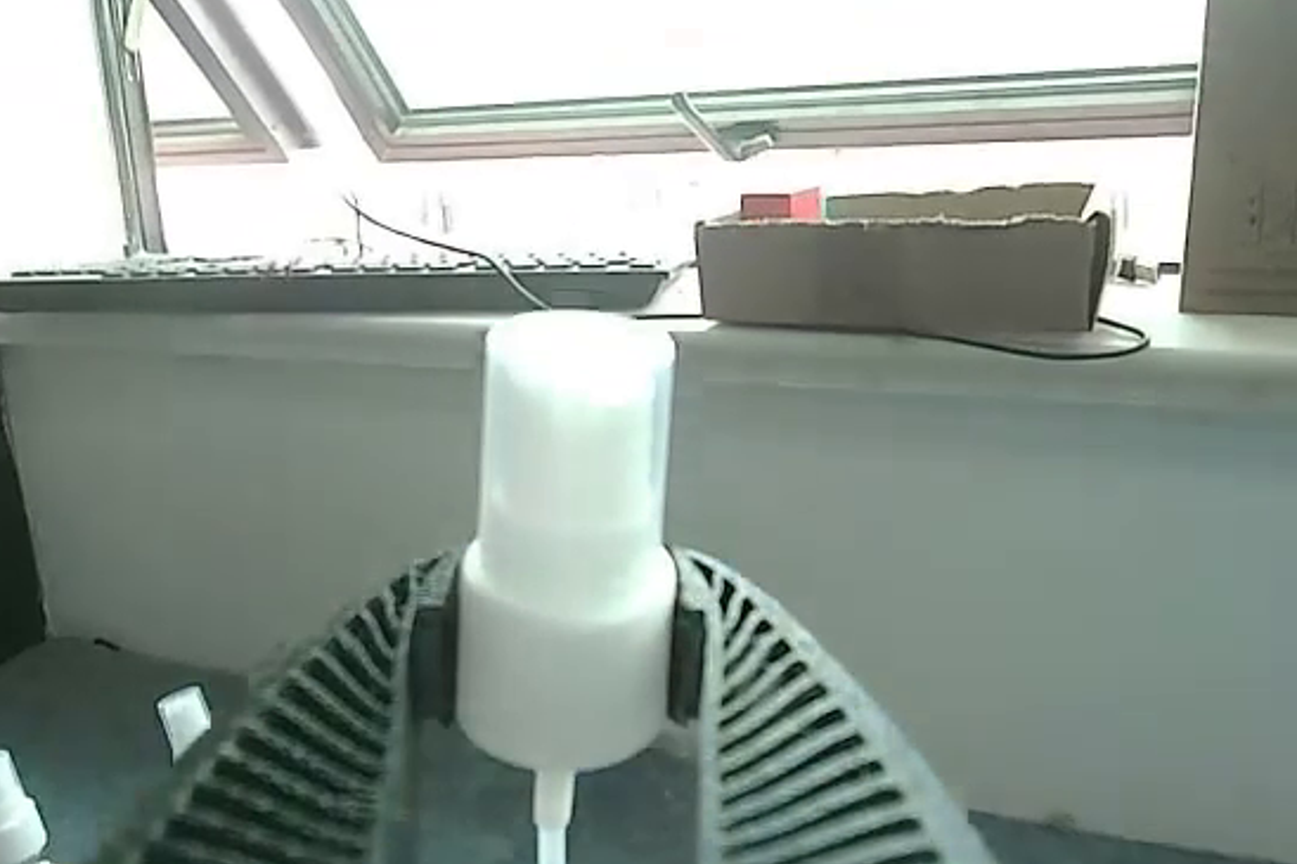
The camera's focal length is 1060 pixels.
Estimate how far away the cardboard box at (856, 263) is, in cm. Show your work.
Actual size: about 17.7 cm
Edge pixels: (699, 269), (1109, 255)
Size in pixels = sqrt((1109 - 699)^2 + (269 - 255)^2) = 410 px
Depth = focal length * actual size / size in pixels = 1060 * 17.7 / 410 = 45.8 cm
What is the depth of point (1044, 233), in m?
0.430
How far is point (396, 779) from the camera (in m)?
0.090
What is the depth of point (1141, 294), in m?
0.516
